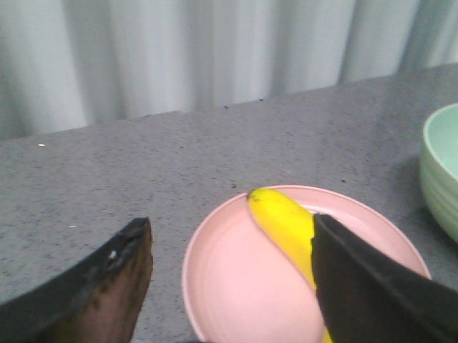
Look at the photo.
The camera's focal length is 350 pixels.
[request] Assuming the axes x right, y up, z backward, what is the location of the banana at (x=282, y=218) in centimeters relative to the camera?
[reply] (4.8, -5.5, -31.8)
